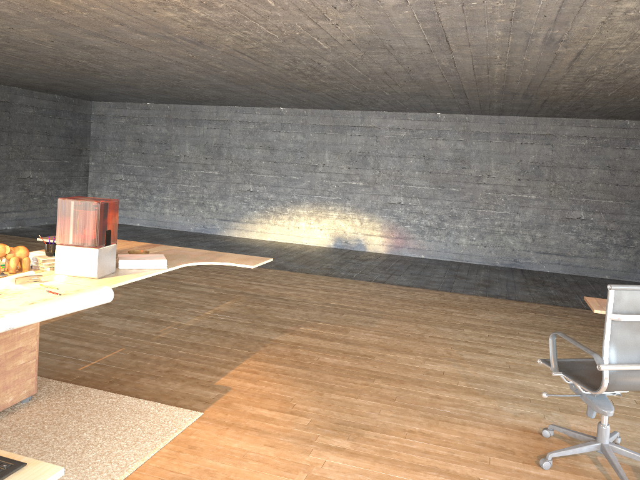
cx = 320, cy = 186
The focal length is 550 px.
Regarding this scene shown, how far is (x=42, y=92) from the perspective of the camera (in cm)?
1064

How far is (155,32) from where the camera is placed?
4.67 metres

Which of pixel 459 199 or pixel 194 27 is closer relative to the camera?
pixel 194 27

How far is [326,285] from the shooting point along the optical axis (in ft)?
22.3

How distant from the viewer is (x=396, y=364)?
4.23 m

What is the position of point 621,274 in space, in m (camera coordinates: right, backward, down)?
(4.91, -8.98, 1.44)

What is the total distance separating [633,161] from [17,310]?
9.13 m

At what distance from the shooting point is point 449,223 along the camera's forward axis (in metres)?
9.78

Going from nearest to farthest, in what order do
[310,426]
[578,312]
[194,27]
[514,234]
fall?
[310,426]
[194,27]
[578,312]
[514,234]

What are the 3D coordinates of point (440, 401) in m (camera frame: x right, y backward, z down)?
(0.79, -3.60, 1.41)

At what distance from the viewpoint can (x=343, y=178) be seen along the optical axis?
1035 cm

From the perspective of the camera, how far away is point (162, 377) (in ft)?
12.1

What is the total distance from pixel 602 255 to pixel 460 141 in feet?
9.75

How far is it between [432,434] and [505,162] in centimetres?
707

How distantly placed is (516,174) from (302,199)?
3.91 meters

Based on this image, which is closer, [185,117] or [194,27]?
[194,27]

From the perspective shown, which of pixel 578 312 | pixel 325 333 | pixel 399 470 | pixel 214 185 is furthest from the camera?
pixel 214 185

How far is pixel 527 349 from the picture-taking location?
4819 millimetres

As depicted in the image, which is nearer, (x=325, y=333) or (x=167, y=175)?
(x=325, y=333)

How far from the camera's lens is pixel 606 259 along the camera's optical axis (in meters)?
9.05

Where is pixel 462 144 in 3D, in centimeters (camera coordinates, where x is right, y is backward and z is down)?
(251, -969, -74)

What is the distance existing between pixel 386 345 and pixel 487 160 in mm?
5712

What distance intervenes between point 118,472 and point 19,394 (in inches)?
37.0
